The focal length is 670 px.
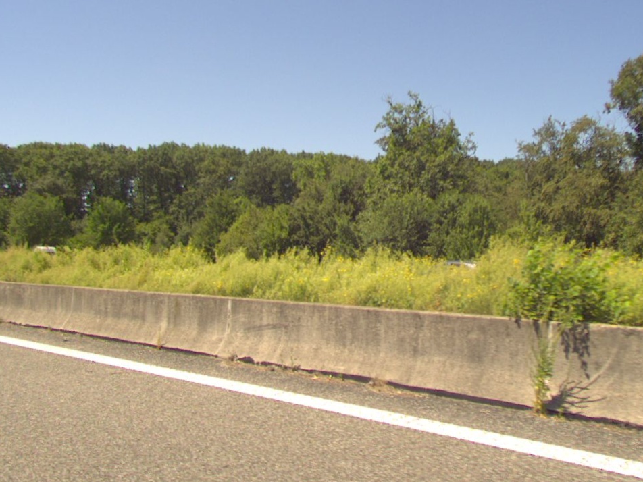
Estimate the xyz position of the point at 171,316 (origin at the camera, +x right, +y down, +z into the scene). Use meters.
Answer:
(-2.14, 1.07, 9.85)

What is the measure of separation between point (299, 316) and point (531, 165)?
2421 inches

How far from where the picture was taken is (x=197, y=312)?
946 centimetres

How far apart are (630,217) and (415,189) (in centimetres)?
1647

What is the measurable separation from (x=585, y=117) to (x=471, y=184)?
12212 millimetres

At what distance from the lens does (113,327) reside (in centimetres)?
1089

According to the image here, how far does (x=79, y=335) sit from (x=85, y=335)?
13cm

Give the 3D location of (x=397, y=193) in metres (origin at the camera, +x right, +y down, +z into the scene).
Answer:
(6.05, -3.64, 52.95)

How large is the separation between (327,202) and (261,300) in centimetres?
6551

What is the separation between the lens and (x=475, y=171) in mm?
56927

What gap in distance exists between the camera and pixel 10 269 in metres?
15.4

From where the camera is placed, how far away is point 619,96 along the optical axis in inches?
1847

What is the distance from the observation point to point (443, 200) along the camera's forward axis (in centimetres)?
4939

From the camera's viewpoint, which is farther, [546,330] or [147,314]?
[147,314]

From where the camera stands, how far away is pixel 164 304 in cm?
998

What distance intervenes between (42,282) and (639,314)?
11.5m

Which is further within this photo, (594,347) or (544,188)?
(544,188)

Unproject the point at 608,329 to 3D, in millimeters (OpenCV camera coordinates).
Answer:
(2425, 723, 5579)

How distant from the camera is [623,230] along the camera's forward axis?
46.2 meters

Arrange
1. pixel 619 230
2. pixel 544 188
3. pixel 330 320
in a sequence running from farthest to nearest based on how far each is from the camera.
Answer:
pixel 544 188 > pixel 619 230 > pixel 330 320

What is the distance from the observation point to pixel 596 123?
5154cm

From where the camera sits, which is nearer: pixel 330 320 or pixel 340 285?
pixel 330 320

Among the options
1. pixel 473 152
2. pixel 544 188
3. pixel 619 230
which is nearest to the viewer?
pixel 619 230
